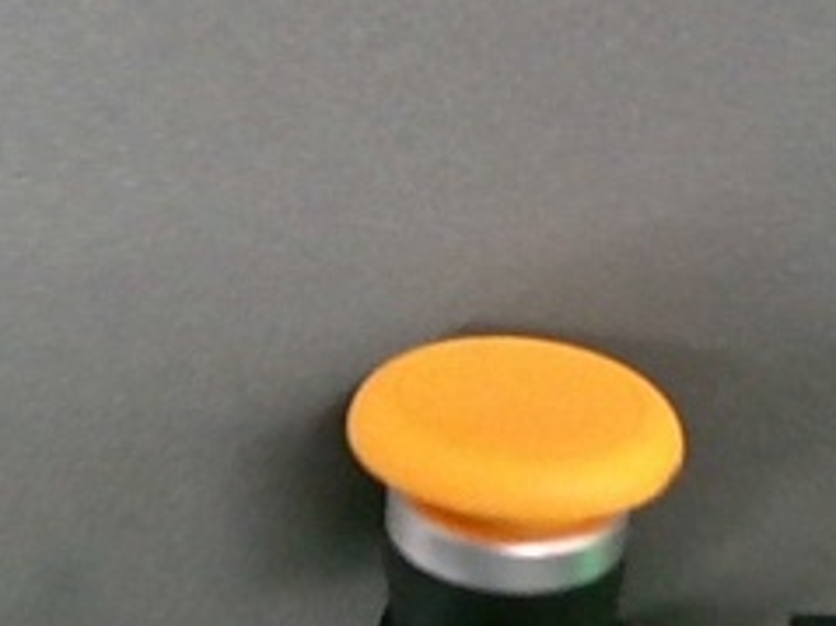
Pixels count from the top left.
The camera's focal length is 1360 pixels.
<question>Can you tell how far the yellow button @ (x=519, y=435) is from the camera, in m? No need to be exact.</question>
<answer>0.15 meters</answer>
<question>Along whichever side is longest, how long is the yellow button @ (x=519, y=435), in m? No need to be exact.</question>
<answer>0.04 meters</answer>
